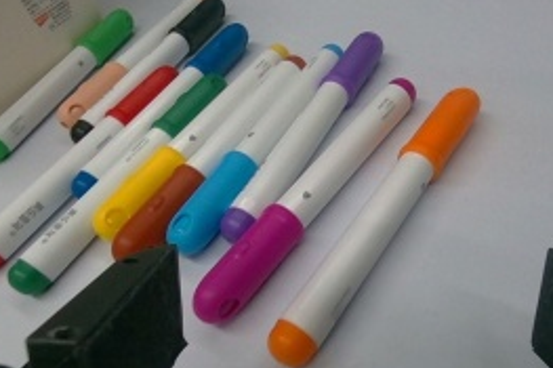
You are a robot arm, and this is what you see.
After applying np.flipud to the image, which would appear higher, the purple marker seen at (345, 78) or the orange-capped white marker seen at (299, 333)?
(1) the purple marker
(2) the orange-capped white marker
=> (2)
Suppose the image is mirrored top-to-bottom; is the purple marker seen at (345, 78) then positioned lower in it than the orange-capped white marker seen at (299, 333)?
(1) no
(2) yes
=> (2)
